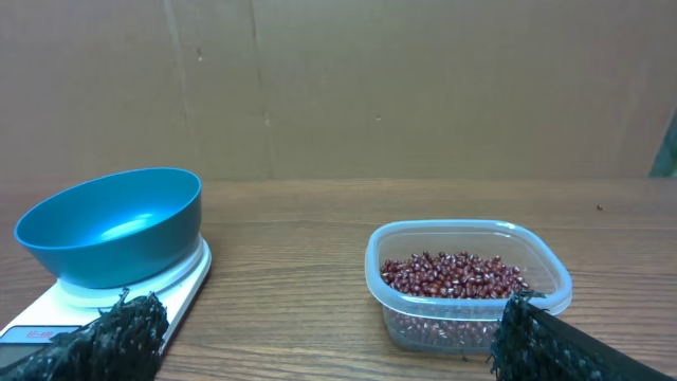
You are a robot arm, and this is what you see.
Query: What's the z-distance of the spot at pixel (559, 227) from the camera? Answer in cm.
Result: Roughly 45.5 centimeters
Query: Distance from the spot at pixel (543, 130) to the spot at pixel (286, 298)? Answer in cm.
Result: Roughly 49.0 centimeters
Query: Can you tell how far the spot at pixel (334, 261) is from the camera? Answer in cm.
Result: Roughly 41.2 centimeters
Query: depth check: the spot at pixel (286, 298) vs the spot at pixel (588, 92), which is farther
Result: The spot at pixel (588, 92)
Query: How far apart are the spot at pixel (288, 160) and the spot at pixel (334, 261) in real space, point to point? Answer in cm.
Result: Roughly 27.0 centimeters
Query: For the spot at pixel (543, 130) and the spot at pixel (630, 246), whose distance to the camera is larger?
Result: The spot at pixel (543, 130)
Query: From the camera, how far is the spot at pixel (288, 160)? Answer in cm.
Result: Roughly 62.7 centimeters
